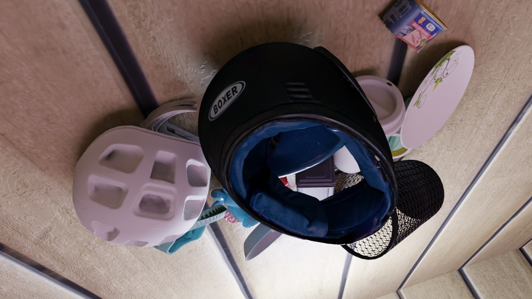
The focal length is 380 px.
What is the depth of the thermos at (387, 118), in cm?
76.7
